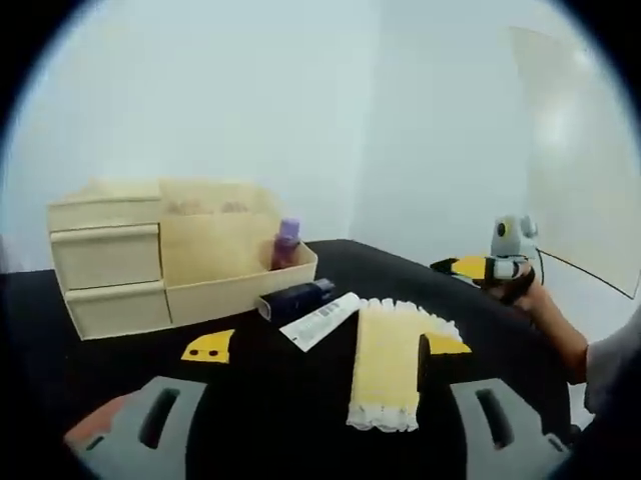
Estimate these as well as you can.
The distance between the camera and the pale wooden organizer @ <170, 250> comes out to 9 in.
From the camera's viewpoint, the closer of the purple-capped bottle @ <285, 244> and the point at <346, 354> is the point at <346, 354>.
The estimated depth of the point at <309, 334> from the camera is 9 in.
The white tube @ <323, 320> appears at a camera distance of 10 in.
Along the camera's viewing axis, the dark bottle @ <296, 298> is 10 in out.
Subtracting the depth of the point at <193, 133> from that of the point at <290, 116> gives 5 in.
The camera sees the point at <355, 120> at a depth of 23 in.
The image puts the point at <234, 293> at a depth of 9 in.
